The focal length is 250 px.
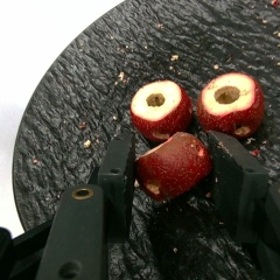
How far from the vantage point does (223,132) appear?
0.355 ft

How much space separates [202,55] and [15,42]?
243 mm

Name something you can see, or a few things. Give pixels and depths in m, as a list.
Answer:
- round black textured plate (81, 117): 0.167 m

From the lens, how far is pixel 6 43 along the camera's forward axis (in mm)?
308

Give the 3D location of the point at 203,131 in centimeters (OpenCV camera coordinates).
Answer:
(3.1, -0.4, 12.1)

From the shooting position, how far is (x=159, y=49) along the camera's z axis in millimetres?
170

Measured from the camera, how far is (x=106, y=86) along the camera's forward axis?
0.568ft

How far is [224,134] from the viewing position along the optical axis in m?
0.102

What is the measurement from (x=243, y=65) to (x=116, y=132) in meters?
0.080

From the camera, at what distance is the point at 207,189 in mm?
103

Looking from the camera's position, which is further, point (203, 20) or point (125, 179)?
point (203, 20)

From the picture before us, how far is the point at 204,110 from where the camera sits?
0.364 ft

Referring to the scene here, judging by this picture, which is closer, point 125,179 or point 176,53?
point 125,179

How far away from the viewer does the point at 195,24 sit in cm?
16.5

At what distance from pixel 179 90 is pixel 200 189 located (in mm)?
48

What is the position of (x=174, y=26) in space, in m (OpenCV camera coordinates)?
(0.024, -0.078, 0.173)

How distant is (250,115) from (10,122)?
0.195m

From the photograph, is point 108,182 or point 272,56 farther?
point 272,56
